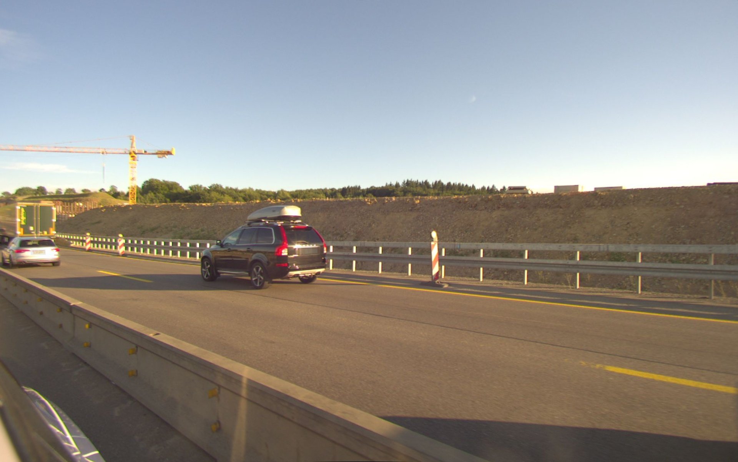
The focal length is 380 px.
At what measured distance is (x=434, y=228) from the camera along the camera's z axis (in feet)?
69.8

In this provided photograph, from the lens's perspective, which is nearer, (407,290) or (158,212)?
(407,290)

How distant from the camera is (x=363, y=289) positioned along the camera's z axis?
1036cm

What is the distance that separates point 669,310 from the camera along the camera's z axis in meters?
7.06

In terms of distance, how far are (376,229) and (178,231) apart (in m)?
25.9

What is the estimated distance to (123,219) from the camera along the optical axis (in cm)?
5567

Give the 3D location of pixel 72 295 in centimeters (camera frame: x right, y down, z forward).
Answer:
(-768, 168, 1011)

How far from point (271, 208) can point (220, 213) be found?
7.80 meters

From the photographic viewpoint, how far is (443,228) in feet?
68.5

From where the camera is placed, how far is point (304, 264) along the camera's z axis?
8896mm

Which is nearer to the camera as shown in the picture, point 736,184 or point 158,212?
point 736,184

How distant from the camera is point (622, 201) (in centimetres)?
1679

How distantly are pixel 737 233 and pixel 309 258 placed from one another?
1449 centimetres

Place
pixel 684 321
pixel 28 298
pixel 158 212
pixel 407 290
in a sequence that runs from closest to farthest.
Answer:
pixel 684 321, pixel 28 298, pixel 407 290, pixel 158 212

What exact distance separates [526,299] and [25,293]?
10240mm

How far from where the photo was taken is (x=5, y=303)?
8.70 metres

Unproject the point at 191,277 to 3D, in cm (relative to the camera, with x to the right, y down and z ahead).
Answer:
(-633, 172, 1417)

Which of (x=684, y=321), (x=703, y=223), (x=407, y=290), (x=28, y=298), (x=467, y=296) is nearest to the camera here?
(x=684, y=321)

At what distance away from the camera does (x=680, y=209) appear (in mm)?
14942

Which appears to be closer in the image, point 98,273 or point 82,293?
point 82,293

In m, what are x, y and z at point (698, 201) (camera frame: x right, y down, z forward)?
(13.06, -1.08, 14.93)

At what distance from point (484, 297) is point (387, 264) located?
5.10m

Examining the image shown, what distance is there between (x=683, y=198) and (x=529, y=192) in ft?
22.7
